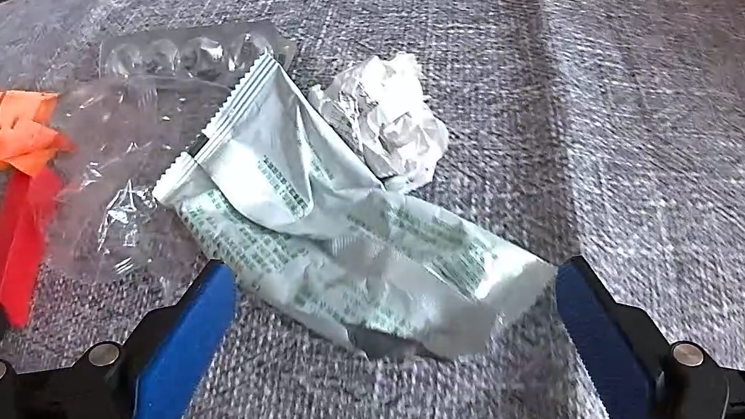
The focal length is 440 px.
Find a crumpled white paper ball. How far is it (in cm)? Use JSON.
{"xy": [393, 114], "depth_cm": 14.8}
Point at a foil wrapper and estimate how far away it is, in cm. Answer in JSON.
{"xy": [336, 236], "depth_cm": 13.6}
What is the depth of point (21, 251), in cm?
13.9
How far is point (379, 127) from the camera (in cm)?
14.7
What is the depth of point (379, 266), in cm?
12.4
